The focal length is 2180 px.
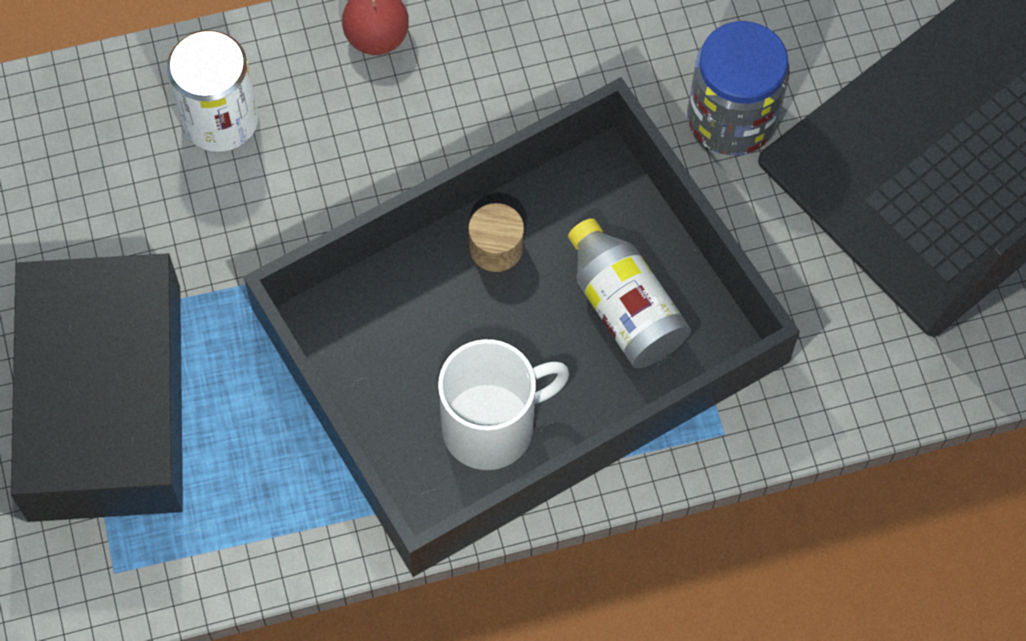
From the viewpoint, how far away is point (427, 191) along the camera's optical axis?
78.57 inches

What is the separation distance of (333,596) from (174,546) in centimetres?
14.9

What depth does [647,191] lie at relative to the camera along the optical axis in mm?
2076

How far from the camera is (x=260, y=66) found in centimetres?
212.9

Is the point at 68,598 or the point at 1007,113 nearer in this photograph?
the point at 68,598

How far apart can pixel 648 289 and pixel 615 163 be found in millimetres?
170

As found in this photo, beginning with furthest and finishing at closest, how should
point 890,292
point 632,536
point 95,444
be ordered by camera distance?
point 632,536, point 890,292, point 95,444

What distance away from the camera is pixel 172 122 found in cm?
210.4

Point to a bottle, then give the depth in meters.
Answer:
(627, 296), 1.967 meters

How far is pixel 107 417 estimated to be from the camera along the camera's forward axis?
1904 mm

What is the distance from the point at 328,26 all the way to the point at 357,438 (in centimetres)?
43.2

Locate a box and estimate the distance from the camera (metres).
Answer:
(97, 388), 1.914 metres

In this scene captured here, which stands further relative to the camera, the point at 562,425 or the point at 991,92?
the point at 991,92

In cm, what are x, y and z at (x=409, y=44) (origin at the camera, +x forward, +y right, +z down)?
(214.0, -10.2, -27.0)

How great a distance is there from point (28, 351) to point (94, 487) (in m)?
0.143

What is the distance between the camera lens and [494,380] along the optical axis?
1982mm

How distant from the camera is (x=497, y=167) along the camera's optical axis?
203.5 cm

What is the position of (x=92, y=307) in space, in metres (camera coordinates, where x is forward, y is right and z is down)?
(1.944, -0.374, -0.012)

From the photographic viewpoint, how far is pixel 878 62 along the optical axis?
2.123 m
